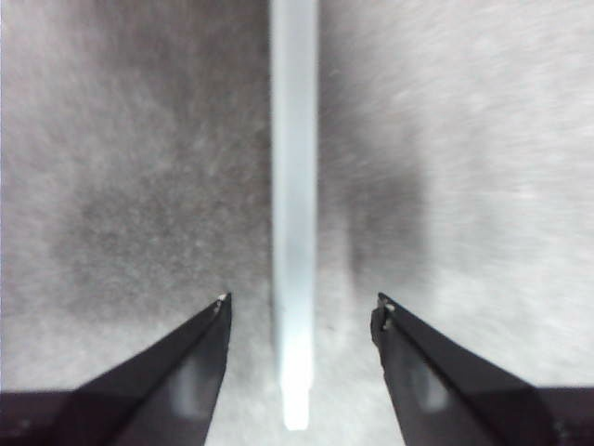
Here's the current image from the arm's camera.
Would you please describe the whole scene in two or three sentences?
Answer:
A long, pale, slightly bluish object runs down from the top of the photo and ends in a narrower, whiter tip. Behind it is a mottled grey surface with lighter and darker patches. Two dark gripper fingers reach in from the bottom corners, one on each side of the object.
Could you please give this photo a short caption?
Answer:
Pale, slender object between dark gripper fingers
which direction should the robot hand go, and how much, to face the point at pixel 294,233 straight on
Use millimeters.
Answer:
3 millimetres to the left / 22 millimetres up.
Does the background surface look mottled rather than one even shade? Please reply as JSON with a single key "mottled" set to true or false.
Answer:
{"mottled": true}
